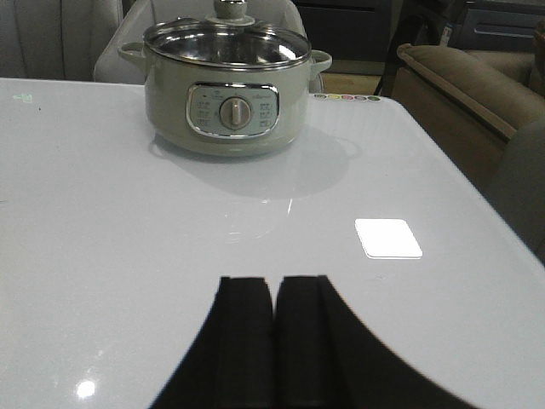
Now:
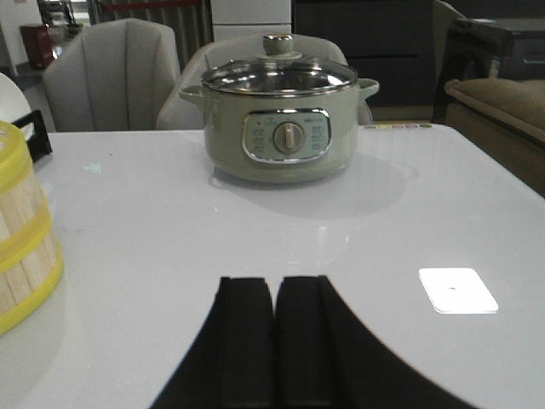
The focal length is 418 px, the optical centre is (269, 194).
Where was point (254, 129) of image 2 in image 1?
[199, 102]
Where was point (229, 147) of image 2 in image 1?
[172, 117]
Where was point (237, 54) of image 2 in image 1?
[185, 1]
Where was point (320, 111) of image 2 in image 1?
[270, 87]
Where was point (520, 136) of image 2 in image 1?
[461, 109]
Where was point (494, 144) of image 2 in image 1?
[436, 113]
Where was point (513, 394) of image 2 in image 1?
hidden
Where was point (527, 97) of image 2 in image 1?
[472, 70]
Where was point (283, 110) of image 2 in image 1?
[231, 84]
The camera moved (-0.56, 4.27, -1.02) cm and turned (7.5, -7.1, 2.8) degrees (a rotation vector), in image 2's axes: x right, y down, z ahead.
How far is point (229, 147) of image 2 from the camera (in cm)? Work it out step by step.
Match in image 1: (172, 117)
Lens distortion: small
With the camera's turn undone = (172, 117) rotated by (-7.5, 7.1, -2.8) degrees = (224, 177)
Shift in y = 177 - 147 = 30 px
Pixels from centre = 177 - 194 = -17 px
Depth = (focal length * move down - pixels from centre * move ahead) / shift = (418 * 4.27 - (-17) * (-1.02)) / 30 = (1784.86 - 17.34) / 30 = 1767.52 / 30 = 58.9 cm
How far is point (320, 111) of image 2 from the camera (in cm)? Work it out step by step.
Match in image 1: (270, 87)
Lens distortion: small
With the camera's turn undone = (270, 87) rotated by (-7.5, 7.1, -2.8) degrees = (318, 142)
Shift in y = 142 - 111 = 31 px
Pixels from centre = 142 - 194 = -52 px
Depth = (focal length * move down - pixels from centre * move ahead) / shift = (418 * 4.27 - (-52) * (-1.02)) / 31 = (1784.86 - 53.04) / 31 = 1731.82 / 31 = 55.9 cm
